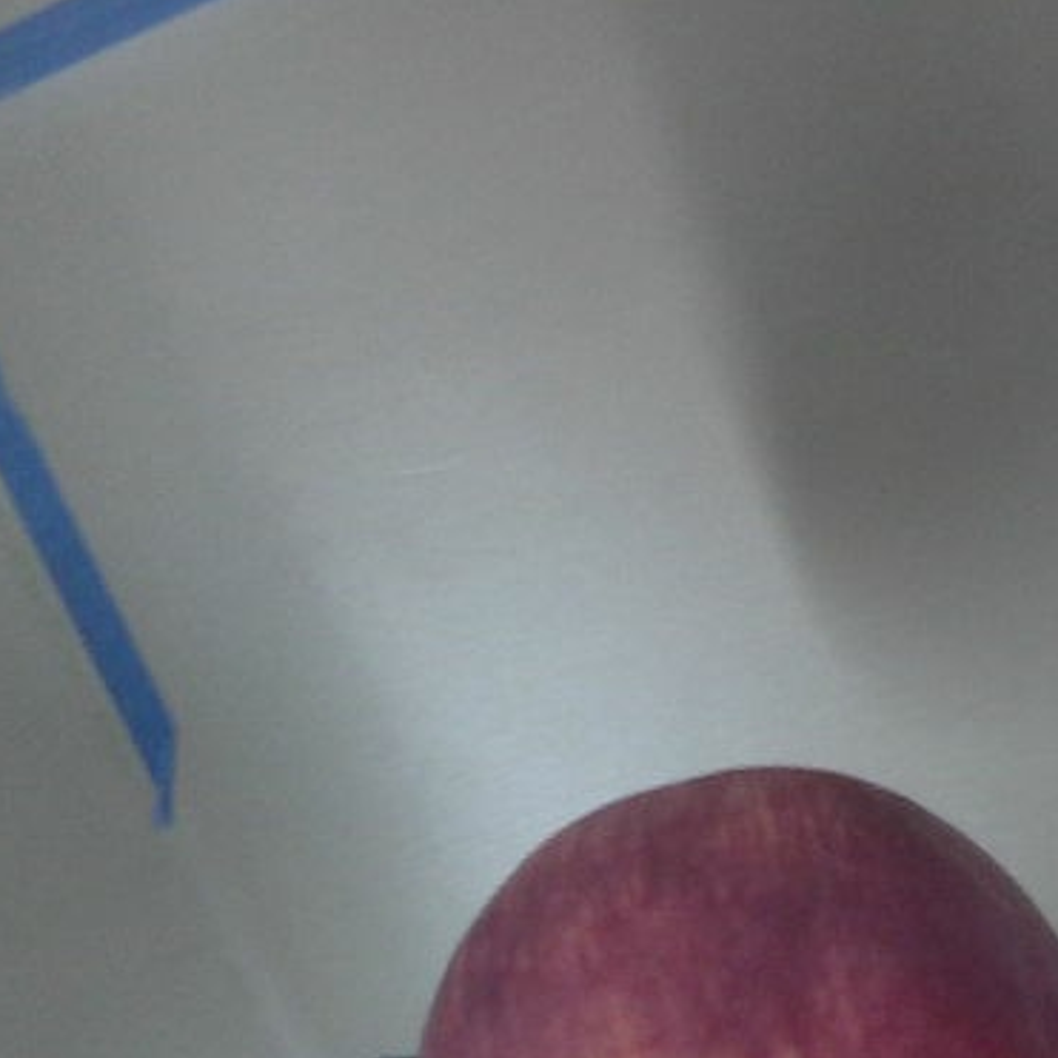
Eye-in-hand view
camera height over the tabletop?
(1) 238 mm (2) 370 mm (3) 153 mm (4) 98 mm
(1)
